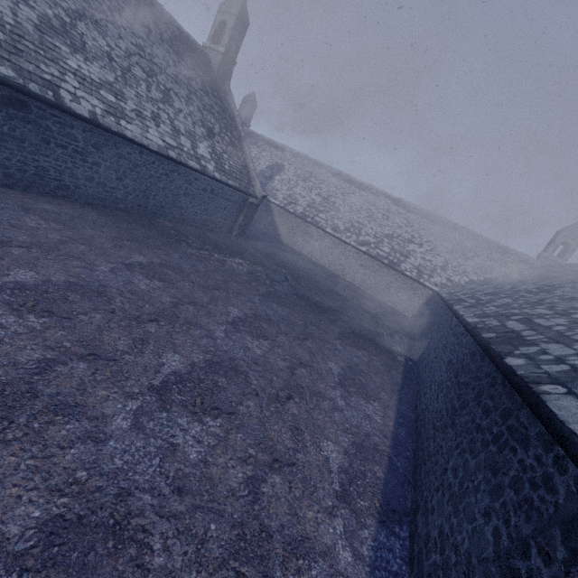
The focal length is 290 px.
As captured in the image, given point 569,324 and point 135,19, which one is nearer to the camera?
point 569,324

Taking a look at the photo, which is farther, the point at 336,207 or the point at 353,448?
the point at 336,207

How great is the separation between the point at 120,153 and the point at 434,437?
13172 millimetres

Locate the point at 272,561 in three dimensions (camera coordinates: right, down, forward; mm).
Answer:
(-186, 3027, 3213)

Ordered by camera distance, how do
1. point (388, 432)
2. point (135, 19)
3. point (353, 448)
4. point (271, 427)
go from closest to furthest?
1. point (271, 427)
2. point (353, 448)
3. point (388, 432)
4. point (135, 19)

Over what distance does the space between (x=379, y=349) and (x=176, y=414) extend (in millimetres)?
9403

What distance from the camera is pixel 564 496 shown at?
2.45 m

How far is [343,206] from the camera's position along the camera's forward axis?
93.1 ft

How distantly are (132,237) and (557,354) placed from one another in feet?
37.2

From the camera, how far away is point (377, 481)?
5102 millimetres

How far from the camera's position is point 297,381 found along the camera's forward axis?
6.78m

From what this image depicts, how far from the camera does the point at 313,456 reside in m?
4.91

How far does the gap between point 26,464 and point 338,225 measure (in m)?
25.8

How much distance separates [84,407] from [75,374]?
2.08ft

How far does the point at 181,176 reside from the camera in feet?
44.1

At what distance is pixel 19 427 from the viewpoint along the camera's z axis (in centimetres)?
320

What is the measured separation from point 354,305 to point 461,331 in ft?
28.6

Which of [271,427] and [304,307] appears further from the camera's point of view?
[304,307]

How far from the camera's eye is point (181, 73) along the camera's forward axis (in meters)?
14.7

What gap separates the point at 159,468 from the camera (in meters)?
3.53

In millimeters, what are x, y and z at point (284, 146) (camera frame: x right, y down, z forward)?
(-589, -16873, 34281)

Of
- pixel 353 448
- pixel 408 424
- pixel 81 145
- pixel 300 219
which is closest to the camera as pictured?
pixel 353 448

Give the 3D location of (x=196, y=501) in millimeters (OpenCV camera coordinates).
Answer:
(-1086, 2495, 3391)
